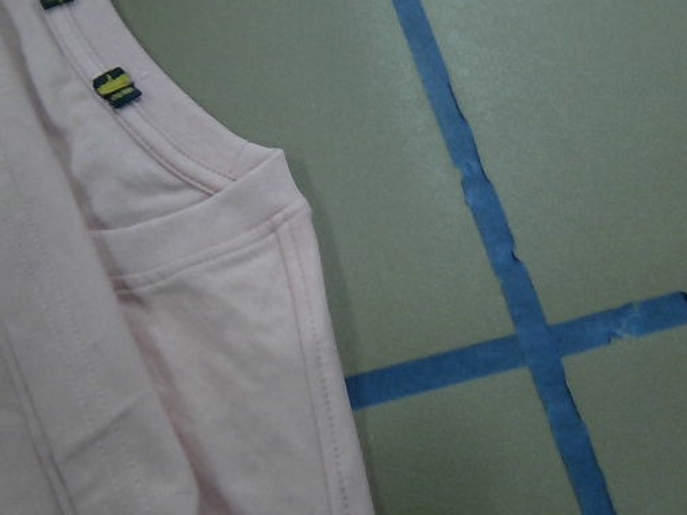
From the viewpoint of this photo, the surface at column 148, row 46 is 0.227 metres away.
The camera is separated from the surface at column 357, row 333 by 0.191 metres.
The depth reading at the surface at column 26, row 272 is 0.199 metres.
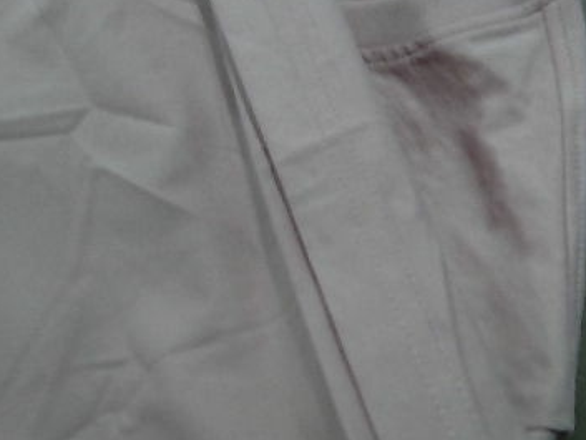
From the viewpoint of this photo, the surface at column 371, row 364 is 0.217 metres away.
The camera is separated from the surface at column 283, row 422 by 0.231 metres.
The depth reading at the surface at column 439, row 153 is 0.236 metres.
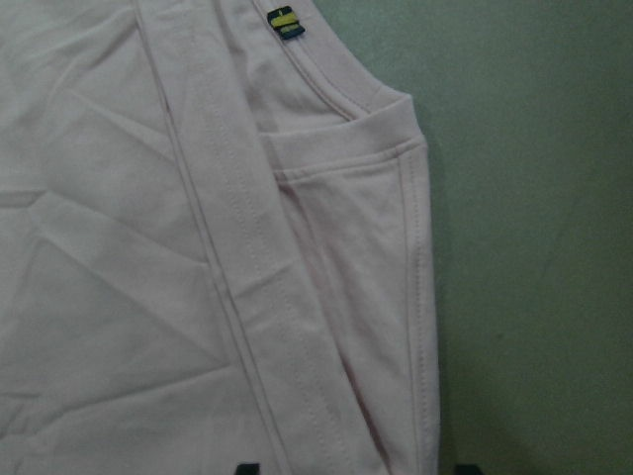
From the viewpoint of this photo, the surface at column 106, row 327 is 0.176 metres away.
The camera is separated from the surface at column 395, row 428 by 0.165 metres.
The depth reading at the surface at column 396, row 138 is 0.190 metres.
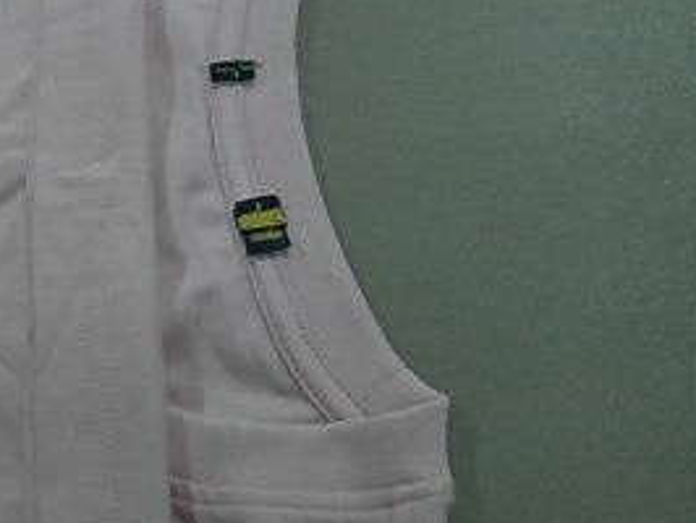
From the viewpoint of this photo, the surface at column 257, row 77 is 0.330 metres away.
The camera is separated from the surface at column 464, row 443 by 0.281 metres.
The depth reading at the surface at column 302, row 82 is 0.330 metres.
